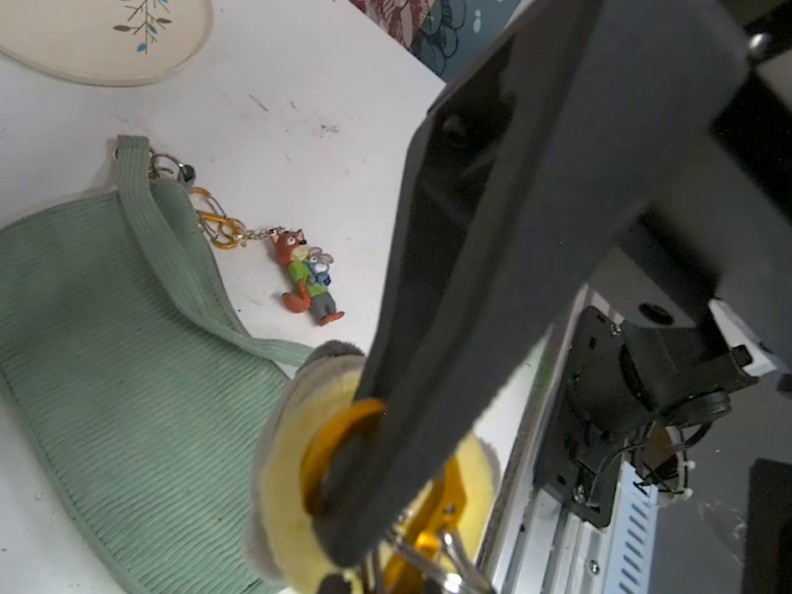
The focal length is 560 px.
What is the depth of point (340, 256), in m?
0.468
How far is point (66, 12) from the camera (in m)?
0.452
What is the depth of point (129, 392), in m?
0.325
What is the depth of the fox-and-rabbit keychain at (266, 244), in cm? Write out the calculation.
Actual size ~ 17.7 cm
Edges: (160, 152), (336, 305)
Size in pixels = sqrt((336 - 160)**2 + (305 - 152)**2) = 233 px
Depth = focal length * actual size / size in pixels = 560 * 17.7 / 233 = 42.5 cm
